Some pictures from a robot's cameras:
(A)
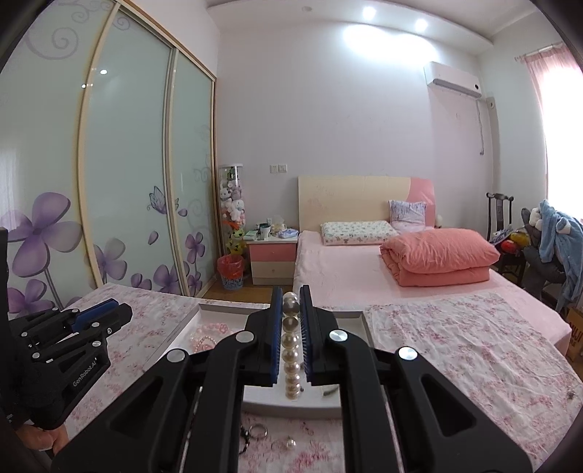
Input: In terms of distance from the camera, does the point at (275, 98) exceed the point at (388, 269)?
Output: Yes.
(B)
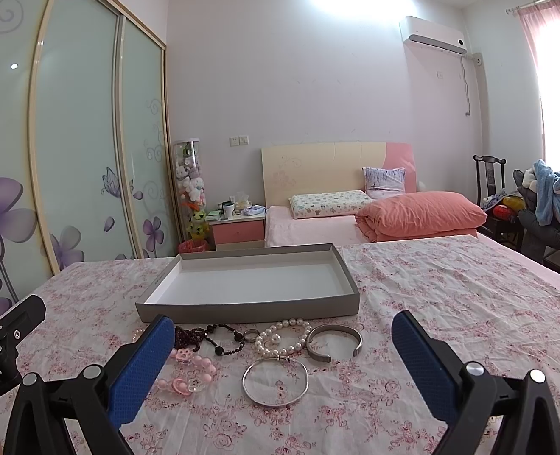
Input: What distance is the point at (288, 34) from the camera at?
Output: About 2.01 m.
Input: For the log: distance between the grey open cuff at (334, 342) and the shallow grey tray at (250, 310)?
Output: About 0.11 m.
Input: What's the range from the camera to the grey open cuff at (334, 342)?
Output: About 0.28 m.
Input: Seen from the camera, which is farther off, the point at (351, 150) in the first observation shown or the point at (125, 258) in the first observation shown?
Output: The point at (351, 150) in the first observation shown.
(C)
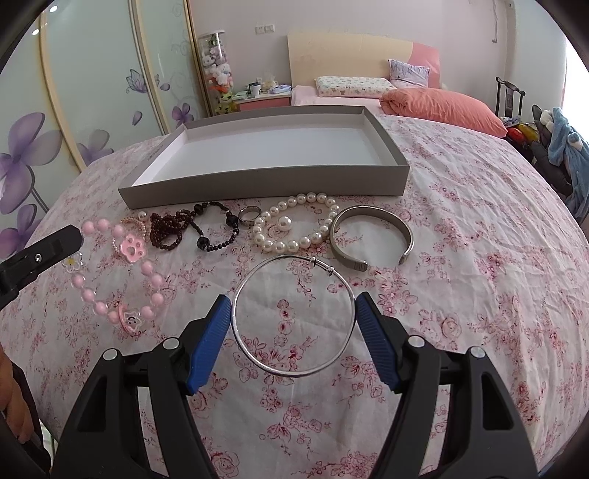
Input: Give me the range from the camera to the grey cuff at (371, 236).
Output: About 0.17 m.
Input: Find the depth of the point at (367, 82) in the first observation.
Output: About 1.88 m.
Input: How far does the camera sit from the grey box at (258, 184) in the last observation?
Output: About 0.20 m.
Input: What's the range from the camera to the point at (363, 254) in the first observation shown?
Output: About 1.58 m.
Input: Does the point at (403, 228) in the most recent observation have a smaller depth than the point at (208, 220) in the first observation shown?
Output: Yes.
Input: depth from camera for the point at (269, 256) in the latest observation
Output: About 0.17 m.
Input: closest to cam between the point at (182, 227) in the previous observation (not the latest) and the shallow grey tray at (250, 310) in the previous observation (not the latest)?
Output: The shallow grey tray at (250, 310) in the previous observation (not the latest).
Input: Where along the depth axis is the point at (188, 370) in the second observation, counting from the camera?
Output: About 0.25 m.
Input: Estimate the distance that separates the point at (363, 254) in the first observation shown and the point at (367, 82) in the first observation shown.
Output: About 1.82 m.
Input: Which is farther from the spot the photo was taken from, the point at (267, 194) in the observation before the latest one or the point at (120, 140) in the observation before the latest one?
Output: The point at (267, 194) in the observation before the latest one.
